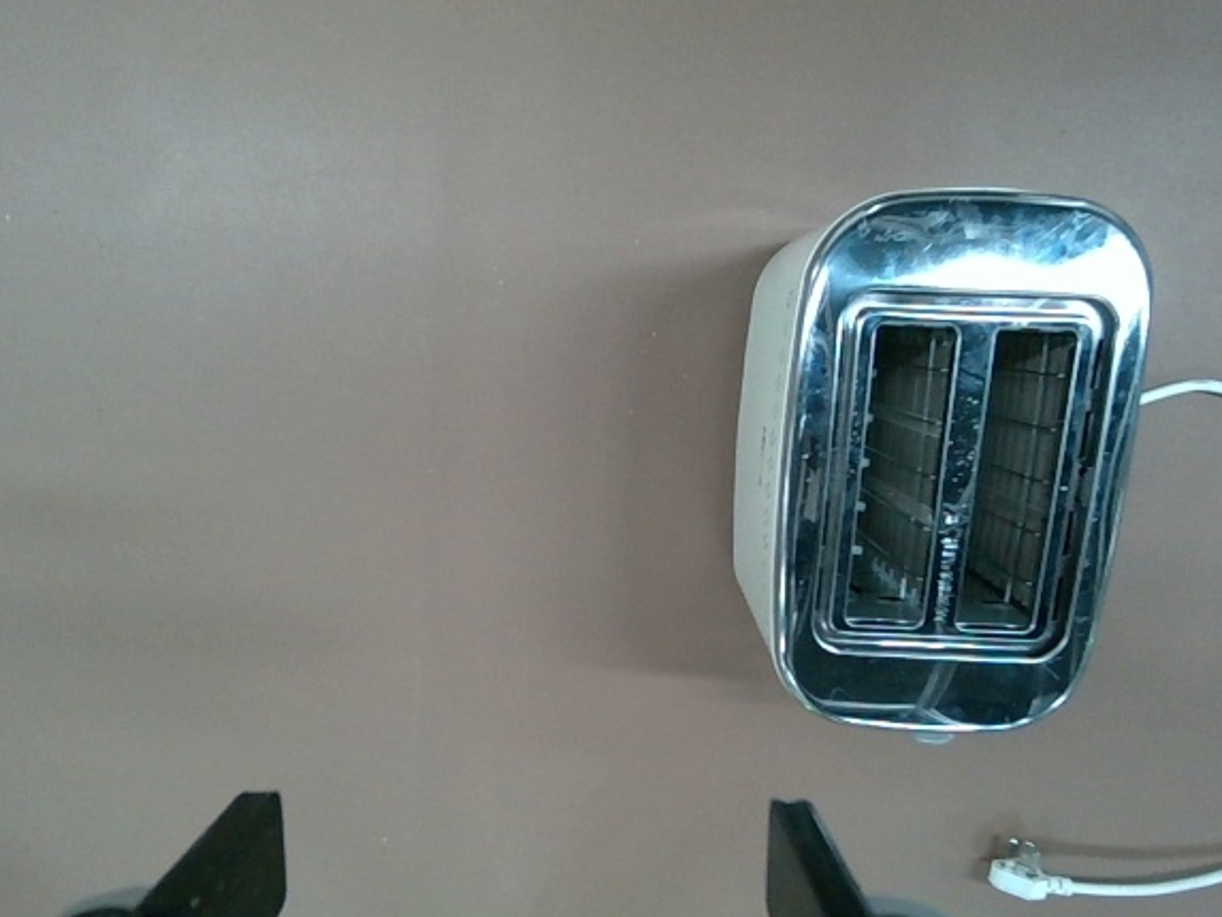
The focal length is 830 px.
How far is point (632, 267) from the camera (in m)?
0.534
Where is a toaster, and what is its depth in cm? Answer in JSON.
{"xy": [945, 491], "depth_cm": 37.6}
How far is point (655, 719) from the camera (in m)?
0.599
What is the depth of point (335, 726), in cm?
60.9
